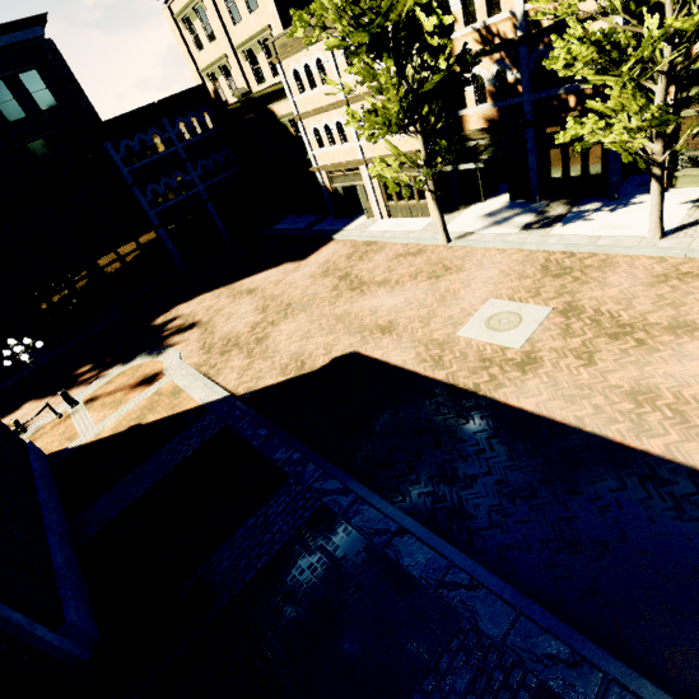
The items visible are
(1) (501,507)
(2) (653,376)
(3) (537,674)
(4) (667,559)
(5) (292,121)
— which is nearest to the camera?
(3) (537,674)

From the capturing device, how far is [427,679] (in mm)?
6189

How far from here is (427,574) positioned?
24.2 feet

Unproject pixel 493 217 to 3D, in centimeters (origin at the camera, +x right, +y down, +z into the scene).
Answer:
(645, -594, 1837)

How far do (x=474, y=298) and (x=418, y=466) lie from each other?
6.96 metres

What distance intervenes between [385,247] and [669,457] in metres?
14.9

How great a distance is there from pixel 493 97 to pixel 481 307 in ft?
31.5

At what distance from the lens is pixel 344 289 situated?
17979 millimetres

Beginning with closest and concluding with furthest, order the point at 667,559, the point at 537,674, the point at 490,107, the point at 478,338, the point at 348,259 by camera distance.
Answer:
the point at 537,674 → the point at 667,559 → the point at 478,338 → the point at 490,107 → the point at 348,259

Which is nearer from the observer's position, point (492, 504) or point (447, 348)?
point (492, 504)

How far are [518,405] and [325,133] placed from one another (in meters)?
18.7

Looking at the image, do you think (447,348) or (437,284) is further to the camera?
(437,284)

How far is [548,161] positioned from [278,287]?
13.3 m

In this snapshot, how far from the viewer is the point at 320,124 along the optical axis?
2191 cm

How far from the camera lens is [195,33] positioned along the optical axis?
25.5 m

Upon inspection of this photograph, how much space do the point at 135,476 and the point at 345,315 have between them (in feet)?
29.8

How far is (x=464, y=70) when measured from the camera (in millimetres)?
13295

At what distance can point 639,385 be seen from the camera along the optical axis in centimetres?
918

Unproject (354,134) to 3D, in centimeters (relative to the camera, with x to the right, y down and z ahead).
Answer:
(25, -1083, 2051)

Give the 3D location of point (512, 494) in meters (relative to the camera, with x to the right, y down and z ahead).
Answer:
(3.24, 2.89, 8.16)

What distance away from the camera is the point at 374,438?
34.5ft

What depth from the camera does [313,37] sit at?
43.2 ft

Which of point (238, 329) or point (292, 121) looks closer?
point (238, 329)
